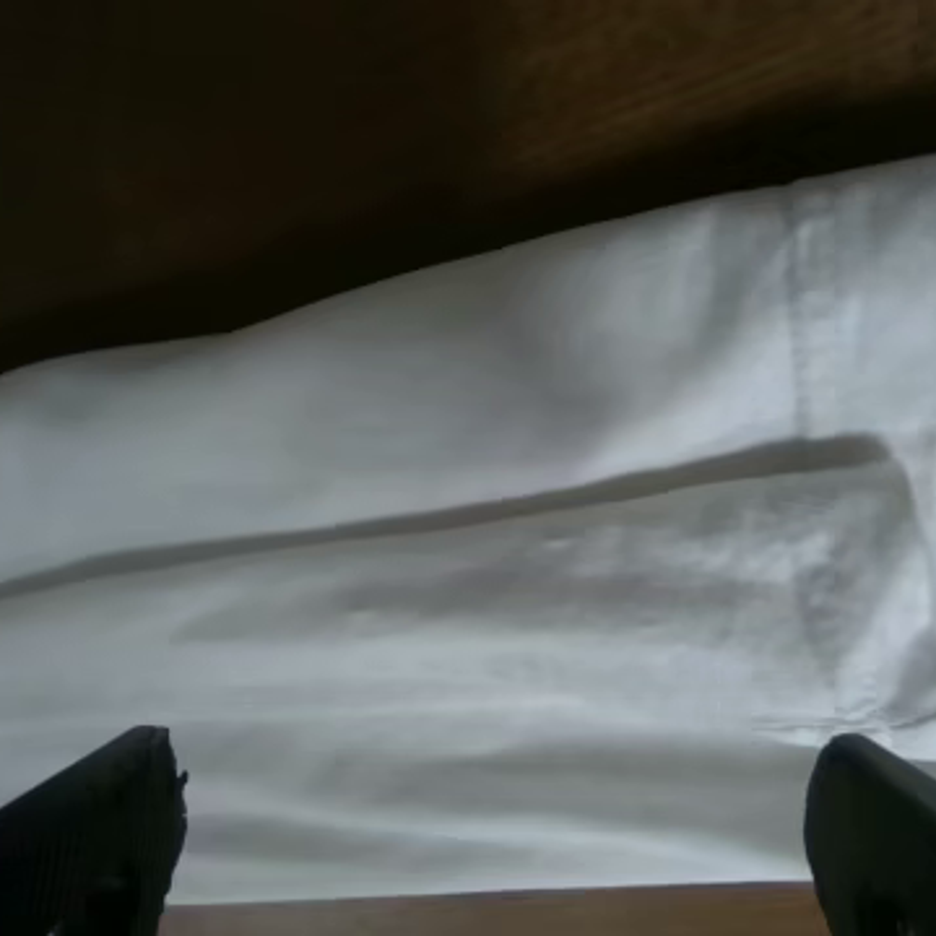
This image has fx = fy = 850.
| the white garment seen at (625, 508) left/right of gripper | right |
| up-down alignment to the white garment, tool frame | up 4 mm |
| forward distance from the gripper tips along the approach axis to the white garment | 57 mm |
